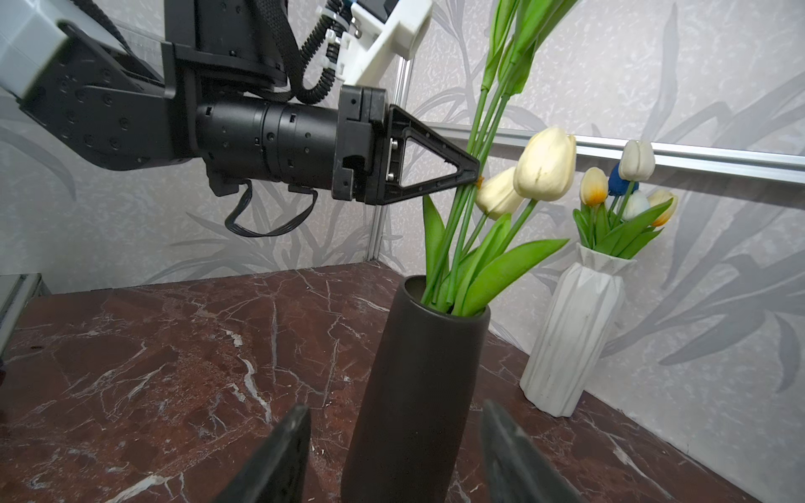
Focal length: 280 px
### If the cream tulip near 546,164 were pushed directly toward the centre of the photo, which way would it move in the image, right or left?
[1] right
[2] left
[2]

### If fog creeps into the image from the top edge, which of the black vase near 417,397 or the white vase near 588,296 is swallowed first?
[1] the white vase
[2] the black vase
[1]

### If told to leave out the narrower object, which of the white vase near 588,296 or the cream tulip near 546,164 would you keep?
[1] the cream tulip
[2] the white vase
[2]

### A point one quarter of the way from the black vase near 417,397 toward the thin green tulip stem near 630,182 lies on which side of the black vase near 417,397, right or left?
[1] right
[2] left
[1]

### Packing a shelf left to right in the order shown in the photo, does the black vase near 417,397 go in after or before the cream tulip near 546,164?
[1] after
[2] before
[2]

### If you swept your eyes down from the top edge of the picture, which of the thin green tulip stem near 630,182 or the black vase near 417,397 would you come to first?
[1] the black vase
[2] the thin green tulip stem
[2]

